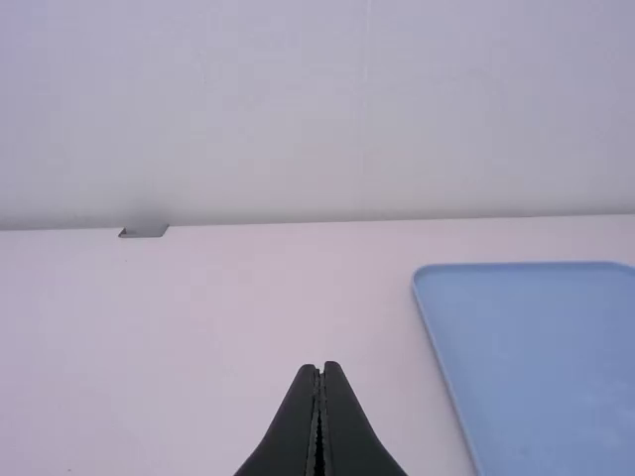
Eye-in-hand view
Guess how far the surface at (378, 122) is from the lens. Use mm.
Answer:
533
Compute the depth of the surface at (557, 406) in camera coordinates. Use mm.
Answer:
304
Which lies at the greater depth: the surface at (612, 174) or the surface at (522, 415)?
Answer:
surface at (612, 174)
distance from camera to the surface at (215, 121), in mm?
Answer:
527
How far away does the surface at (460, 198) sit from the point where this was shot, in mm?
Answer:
592
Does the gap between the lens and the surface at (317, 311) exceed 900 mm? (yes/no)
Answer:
No.
